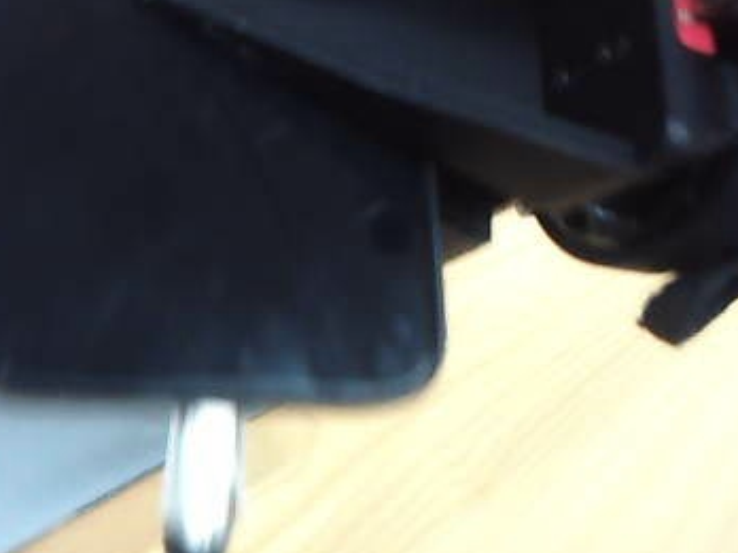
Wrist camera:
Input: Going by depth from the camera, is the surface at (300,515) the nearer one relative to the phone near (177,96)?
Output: no
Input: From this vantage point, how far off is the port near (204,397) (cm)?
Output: It's 13.3 centimetres away.
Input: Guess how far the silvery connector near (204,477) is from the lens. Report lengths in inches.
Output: Close to 5.3 inches.
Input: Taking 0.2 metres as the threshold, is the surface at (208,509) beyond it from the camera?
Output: no
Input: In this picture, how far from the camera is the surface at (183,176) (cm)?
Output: That's 13.9 centimetres.
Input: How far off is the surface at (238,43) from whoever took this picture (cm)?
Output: The depth is 14.7 centimetres.
